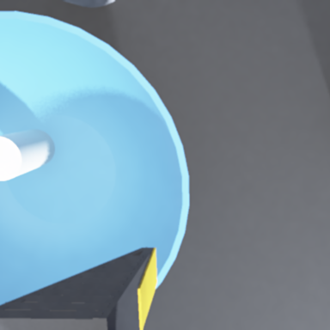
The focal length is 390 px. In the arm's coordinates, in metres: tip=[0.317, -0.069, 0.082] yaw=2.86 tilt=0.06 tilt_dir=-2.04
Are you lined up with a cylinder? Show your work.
Cylinder: pixel (22, 152)
Going straight down, the gripper lands at: (237, 191)
Offset right in the picture ≈ -0.108 m
Offset up in the picture ≈ 0.030 m
Picture right, in the arm's axes = (cos(yaw), sin(yaw)) = (cos(2.86), sin(2.86)) = (-0.961, 0.278)
Picture up, in the arm's axes = (-sin(yaw), cos(yaw)) = (-0.278, -0.961)
Move = offset right × picture right + offset up × picture up = -0.108 × (-0.961, 0.278) + 0.030 × (-0.278, -0.961) = (0.095, -0.059) m
Goal = tip + move = (0.317, -0.069) + (0.095, -0.059) = (0.412, -0.128) m
Distance to move = √(0.095² + (-0.059)²) = 0.112 m
Lined up (within 0.02 m)? 0.112 ≥ 0.02, so no
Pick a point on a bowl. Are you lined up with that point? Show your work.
Bowl: pixel (94, 163)
Going straight down, the gripper lands at: (237, 191)
Offset right in the picture ≈ -0.085 m
Offset up in the picture ≈ 0.018 m
Picture right, in the arm's axes = (cos(yaw), sin(yaw)) = (cos(2.86), sin(2.86)) = (-0.961, 0.278)
Picture up, in the arm's axes = (-sin(yaw), cos(yaw)) = (-0.278, -0.961)
Move = offset right × picture right + offset up × picture up = -0.085 × (-0.961, 0.278) + 0.018 × (-0.278, -0.961) = (0.077, -0.041) m
Goal = tip + move = (0.317, -0.069) + (0.077, -0.041) = (0.394, -0.110) m
Distance to move = √(0.077² + (-0.041)²) = 0.087 m
Lined up (within 0.02 m)? 0.087 ≥ 0.02, so no
